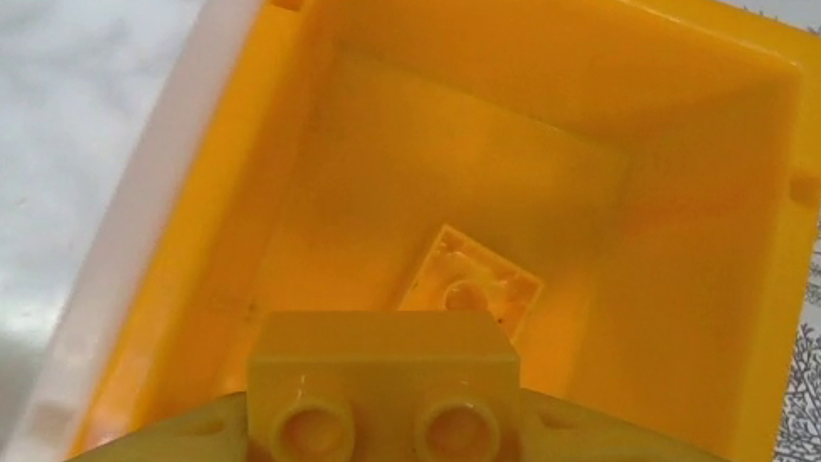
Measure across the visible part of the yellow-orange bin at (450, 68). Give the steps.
Actual span ≈ 11.9 cm
Edges: (202, 147), (787, 373)
Span in the image = √((787 − 202)² + (373 − 147)²) = 627 px
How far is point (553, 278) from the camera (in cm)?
20.0
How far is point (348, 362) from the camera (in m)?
0.074
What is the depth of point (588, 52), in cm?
15.5
